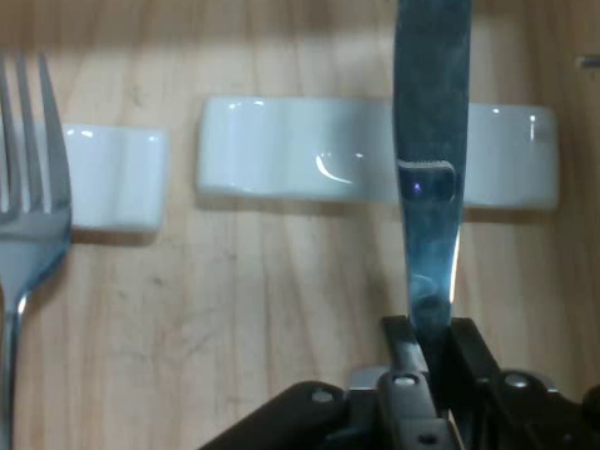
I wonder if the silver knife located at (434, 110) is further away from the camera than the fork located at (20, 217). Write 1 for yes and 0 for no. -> 0
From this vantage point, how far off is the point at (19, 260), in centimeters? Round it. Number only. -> 23
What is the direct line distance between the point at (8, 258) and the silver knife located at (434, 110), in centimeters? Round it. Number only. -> 14
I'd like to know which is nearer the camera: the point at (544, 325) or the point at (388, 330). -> point at (388, 330)
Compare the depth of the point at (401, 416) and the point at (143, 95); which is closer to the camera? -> point at (401, 416)
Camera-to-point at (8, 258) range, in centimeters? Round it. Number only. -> 23
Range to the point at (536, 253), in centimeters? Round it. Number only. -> 24
